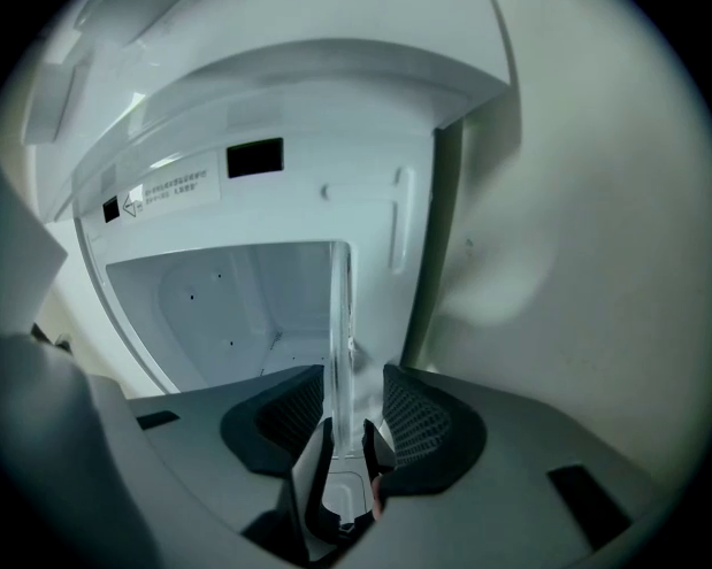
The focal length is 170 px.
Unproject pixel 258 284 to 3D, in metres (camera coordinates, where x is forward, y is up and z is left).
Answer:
(0.335, -0.001, 0.204)

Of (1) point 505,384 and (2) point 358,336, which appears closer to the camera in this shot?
(1) point 505,384

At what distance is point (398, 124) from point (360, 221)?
35 millimetres

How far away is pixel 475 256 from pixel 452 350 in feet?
0.166

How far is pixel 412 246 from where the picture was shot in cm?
6.7

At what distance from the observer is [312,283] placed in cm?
37.1

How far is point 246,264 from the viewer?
29.7 centimetres

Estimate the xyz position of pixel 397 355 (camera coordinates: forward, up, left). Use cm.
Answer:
(11.1, -4.8, -2.8)

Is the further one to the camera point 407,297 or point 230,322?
point 230,322

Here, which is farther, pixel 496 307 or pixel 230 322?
pixel 230 322

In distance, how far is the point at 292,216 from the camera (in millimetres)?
58

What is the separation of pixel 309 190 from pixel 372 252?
40 mm

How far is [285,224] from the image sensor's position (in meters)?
0.059

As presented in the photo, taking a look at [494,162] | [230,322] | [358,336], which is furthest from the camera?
[230,322]

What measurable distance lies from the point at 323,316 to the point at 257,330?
15.3cm

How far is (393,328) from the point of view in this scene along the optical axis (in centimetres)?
9.5

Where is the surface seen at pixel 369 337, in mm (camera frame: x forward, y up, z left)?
(106, -33, -9)

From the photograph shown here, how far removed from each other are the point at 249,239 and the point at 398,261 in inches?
2.51

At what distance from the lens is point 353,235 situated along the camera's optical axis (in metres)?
0.078

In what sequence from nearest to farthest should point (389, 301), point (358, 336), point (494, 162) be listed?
point (494, 162) < point (389, 301) < point (358, 336)

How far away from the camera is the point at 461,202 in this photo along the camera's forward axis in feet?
0.216

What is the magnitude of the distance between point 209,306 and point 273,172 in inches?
10.17

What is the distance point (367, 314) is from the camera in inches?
3.97
